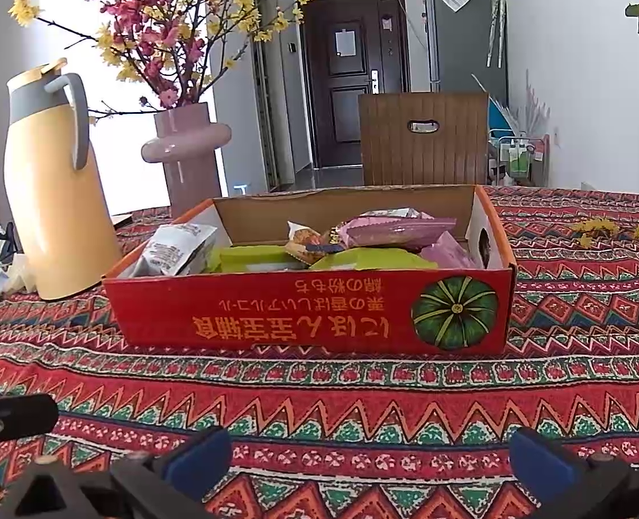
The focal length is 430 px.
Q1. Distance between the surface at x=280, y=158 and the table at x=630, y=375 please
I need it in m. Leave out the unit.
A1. 3.859

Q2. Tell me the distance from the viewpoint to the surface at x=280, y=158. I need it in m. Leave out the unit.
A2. 3.908

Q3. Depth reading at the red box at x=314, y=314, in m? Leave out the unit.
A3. 0.295

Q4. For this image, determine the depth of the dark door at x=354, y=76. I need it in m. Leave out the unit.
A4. 4.539

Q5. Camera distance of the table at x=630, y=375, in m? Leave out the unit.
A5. 0.232

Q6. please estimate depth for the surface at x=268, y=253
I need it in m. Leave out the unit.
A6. 0.418

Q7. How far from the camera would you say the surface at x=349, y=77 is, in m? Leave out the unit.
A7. 4.552

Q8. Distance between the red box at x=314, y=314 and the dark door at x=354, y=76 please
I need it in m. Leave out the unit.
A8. 4.762

